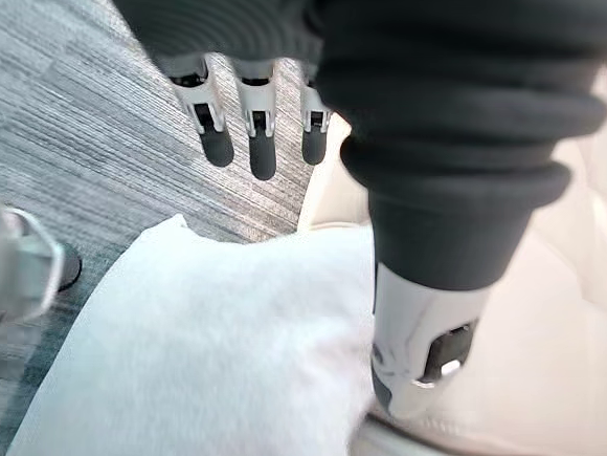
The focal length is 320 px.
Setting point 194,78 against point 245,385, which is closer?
point 194,78

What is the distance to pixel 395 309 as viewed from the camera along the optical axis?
8.2cm

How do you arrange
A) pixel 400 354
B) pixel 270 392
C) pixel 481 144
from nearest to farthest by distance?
pixel 481 144, pixel 400 354, pixel 270 392

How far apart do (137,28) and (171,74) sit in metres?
0.04

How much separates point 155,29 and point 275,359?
15.8 cm

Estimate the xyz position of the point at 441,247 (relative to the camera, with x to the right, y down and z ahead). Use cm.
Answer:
(2.9, 0.4, 6.5)

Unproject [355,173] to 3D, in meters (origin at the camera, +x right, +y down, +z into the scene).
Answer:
(0.012, -0.012, 0.071)

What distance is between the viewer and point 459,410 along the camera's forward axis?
0.22 metres

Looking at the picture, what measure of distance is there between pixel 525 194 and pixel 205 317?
20.0 centimetres

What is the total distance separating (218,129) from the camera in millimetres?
158

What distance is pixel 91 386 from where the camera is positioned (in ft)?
0.75

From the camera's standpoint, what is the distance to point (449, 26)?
0.156 ft

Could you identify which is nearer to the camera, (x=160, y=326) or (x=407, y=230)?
(x=407, y=230)

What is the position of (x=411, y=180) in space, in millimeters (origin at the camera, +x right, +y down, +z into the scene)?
(21, -9, 61)

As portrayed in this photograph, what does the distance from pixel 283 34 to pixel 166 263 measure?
0.24 meters

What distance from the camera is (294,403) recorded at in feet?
0.55

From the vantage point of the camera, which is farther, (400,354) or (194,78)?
(194,78)

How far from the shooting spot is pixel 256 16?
6.3 cm

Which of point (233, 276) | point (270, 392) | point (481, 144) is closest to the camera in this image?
point (481, 144)

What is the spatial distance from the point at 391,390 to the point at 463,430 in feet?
0.54

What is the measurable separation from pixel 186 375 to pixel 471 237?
19.0cm

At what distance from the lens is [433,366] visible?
92 millimetres

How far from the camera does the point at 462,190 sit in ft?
0.19
